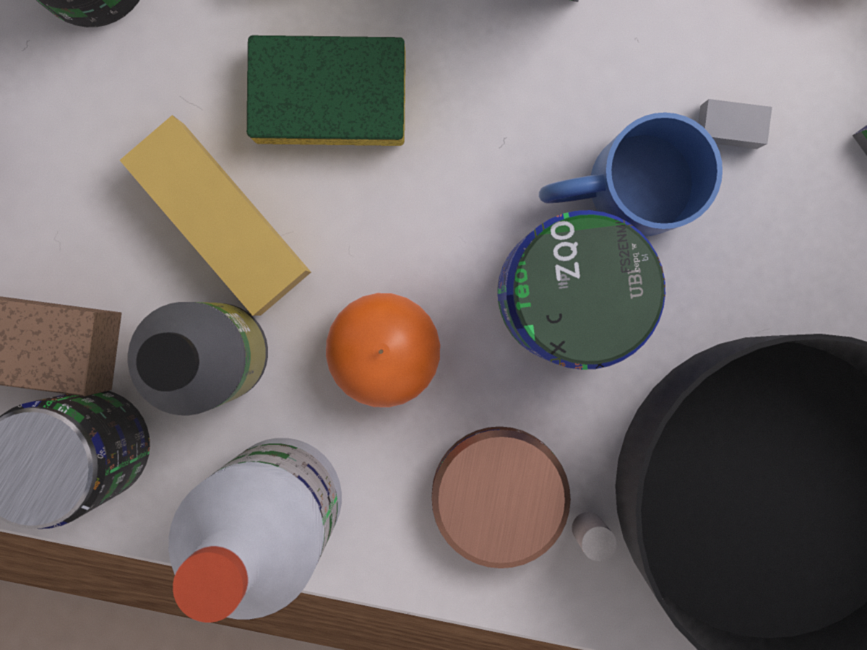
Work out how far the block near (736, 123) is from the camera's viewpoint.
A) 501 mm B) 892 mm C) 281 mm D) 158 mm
B) 892 mm

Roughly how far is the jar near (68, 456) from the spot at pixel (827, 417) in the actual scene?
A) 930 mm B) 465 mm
B) 465 mm

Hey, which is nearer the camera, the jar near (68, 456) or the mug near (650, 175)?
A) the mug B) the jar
B) the jar

